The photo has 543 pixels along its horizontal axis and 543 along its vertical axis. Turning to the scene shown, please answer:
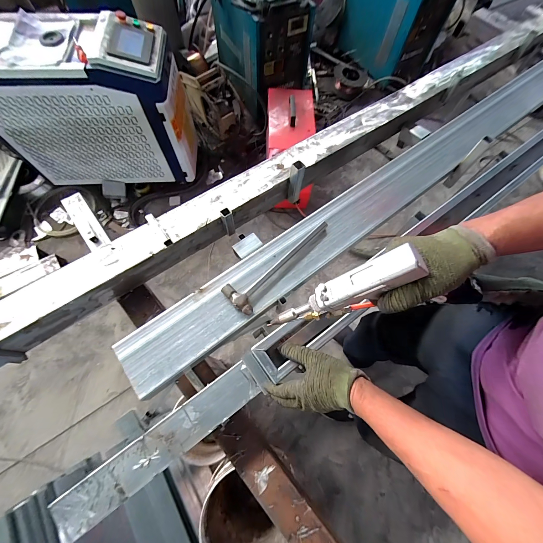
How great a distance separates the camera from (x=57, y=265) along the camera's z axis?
1.285 metres

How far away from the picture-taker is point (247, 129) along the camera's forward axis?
1541 millimetres

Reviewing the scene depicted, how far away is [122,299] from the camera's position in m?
0.716

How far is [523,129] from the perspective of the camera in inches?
68.85

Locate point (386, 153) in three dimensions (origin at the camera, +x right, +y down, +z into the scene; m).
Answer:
(0.794, -0.814, 1.773)

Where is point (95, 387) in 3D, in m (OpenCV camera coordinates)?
(-0.819, 0.540, 1.198)

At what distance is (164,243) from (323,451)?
1137 millimetres

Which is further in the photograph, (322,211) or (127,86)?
(127,86)

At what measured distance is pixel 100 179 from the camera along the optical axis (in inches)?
57.05

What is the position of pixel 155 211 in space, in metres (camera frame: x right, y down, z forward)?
(-0.706, -0.362, 1.561)

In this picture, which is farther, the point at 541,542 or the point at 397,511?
the point at 397,511

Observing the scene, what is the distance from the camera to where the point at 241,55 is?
1.553 m

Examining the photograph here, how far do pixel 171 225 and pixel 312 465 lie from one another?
1.164 metres

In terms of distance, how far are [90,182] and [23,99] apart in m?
0.468

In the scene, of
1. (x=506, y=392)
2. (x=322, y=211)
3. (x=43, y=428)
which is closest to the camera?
(x=506, y=392)

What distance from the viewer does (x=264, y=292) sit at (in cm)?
66.7

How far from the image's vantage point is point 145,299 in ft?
2.346

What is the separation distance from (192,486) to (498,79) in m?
3.050

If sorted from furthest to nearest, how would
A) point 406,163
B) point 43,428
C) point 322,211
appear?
1. point 43,428
2. point 406,163
3. point 322,211

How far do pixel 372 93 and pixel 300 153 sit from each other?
5.607 ft

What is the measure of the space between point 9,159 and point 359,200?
1.840m

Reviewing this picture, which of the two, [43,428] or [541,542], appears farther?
[43,428]

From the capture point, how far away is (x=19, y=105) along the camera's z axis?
1.046 meters
